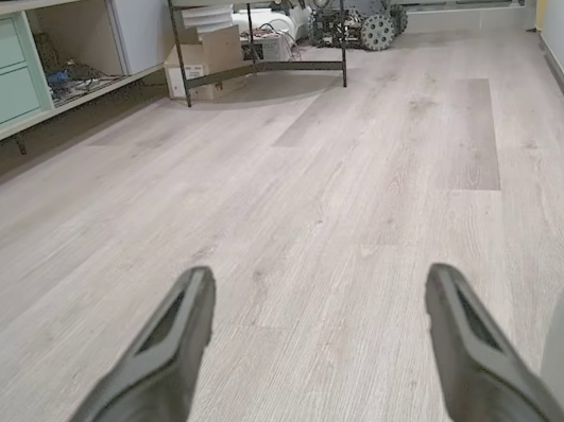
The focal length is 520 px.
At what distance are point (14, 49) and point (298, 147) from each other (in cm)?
95.5

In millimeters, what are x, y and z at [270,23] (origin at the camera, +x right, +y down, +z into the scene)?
(-63, -1105, 3130)

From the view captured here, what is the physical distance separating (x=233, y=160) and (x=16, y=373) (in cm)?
96.2

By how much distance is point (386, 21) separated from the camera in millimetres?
3204

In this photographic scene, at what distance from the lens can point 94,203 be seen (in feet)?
5.107

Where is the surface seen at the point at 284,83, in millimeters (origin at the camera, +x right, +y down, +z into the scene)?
(16, -631, 2626)

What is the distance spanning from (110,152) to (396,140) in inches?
40.26

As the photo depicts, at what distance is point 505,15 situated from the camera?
341.3 centimetres

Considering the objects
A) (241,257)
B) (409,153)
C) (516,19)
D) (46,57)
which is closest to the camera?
(241,257)

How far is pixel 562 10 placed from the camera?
203.8 centimetres

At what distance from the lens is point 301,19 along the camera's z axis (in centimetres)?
353.9

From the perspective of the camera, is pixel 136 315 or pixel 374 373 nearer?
pixel 374 373

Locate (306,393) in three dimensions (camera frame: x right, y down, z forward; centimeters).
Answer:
(3.8, 27.5, 80.3)

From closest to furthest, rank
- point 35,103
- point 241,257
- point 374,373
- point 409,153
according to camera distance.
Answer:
point 374,373, point 241,257, point 409,153, point 35,103

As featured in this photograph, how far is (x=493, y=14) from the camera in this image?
3441 millimetres

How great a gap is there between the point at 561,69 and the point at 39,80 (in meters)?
1.850

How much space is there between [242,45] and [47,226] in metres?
1.608

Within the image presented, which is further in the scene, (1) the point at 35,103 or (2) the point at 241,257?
(1) the point at 35,103

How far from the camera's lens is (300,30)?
349.9 centimetres

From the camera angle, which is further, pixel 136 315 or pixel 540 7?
pixel 540 7

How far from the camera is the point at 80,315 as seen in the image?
1068 mm

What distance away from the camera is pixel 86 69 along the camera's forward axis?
2300 mm

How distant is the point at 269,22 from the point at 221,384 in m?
2.672
